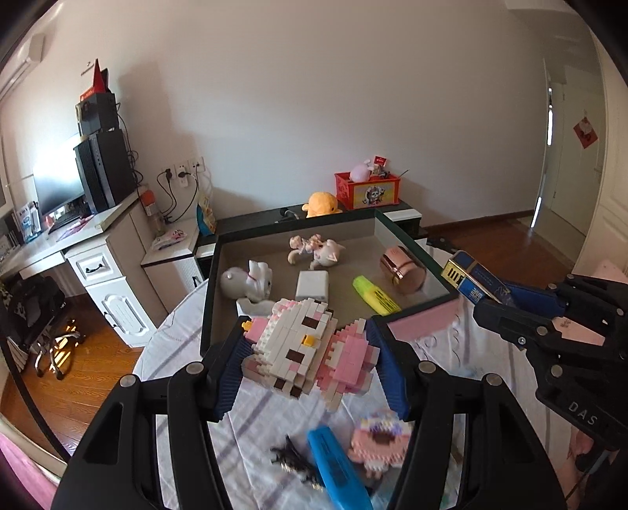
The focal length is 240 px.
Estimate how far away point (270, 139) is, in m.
1.200
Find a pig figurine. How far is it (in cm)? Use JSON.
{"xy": [325, 255], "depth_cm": 35.4}
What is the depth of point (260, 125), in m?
1.144
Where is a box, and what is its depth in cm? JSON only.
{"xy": [378, 192], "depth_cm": 127.9}
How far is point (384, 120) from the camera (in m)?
1.265
